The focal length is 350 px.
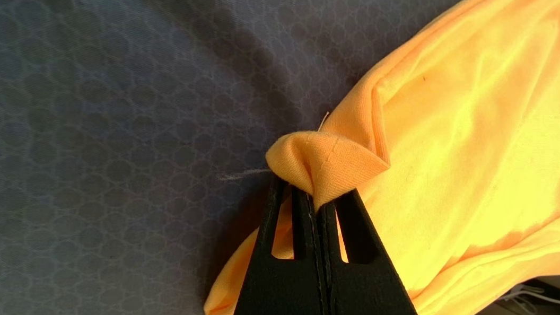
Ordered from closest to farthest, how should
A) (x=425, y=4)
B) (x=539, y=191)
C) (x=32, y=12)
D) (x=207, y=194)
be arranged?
(x=32, y=12)
(x=207, y=194)
(x=425, y=4)
(x=539, y=191)

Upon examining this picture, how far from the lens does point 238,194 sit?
12.6 centimetres

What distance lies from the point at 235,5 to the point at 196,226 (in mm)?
74

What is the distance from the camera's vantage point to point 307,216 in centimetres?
9.7

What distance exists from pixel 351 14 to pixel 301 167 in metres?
0.069

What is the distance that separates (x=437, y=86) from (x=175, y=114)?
0.113m

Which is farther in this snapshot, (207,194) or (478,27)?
(478,27)

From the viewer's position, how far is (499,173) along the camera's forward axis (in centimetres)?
19.7

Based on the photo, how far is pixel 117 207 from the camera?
10.5 cm

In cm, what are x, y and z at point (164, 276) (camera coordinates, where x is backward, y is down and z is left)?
(-12.0, 4.2, 4.1)

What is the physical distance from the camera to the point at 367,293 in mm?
75

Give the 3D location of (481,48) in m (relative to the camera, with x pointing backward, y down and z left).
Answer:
(-0.160, -0.050, -0.093)

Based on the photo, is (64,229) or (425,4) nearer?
(64,229)

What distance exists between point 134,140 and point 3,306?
0.063 m

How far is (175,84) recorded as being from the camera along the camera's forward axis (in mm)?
105

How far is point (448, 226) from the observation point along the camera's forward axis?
188 mm

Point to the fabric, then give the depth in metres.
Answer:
[325,165], 0.103 metres

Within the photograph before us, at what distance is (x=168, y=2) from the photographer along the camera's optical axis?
3.84 inches
